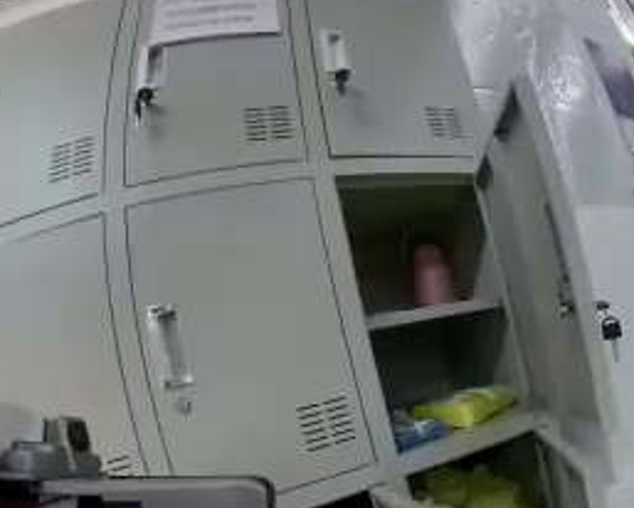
Seen from the camera, point (504, 198) lies at a depth of 507 millimetres.
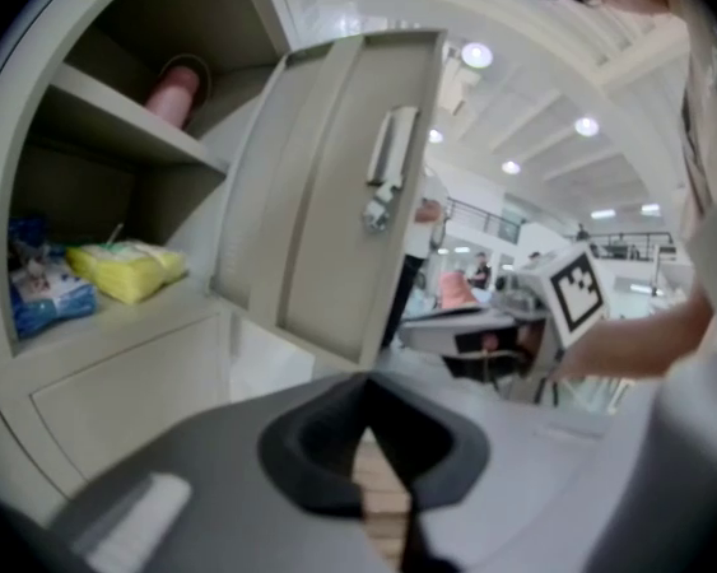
Seen from the camera, the open locker door near (329, 195) lies at a depth of 174 millimetres.
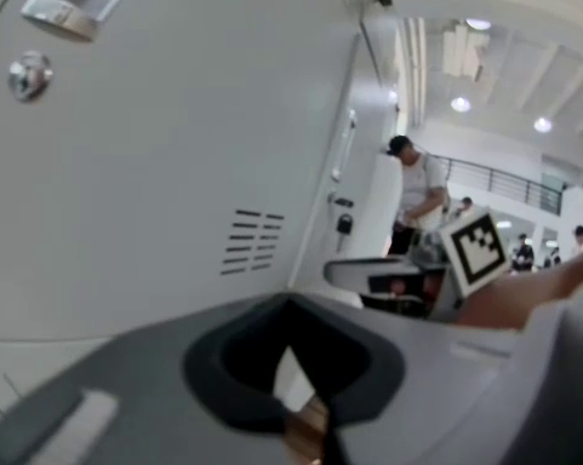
Seen from the camera, point (183, 64) lies at a depth of 66 millimetres.
